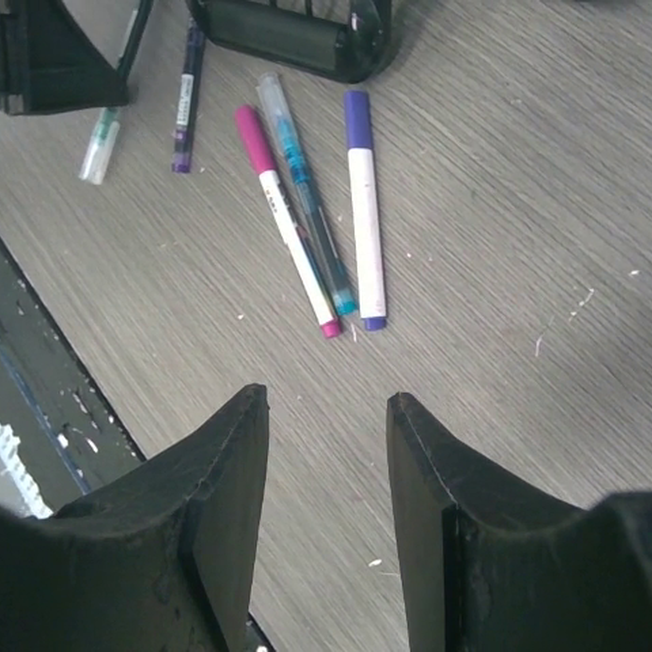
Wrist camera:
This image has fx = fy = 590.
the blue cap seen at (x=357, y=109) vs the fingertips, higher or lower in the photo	higher
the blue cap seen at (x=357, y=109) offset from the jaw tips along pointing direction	19.6 cm
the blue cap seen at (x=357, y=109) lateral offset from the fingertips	right by 1.4 cm
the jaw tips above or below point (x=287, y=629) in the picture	above
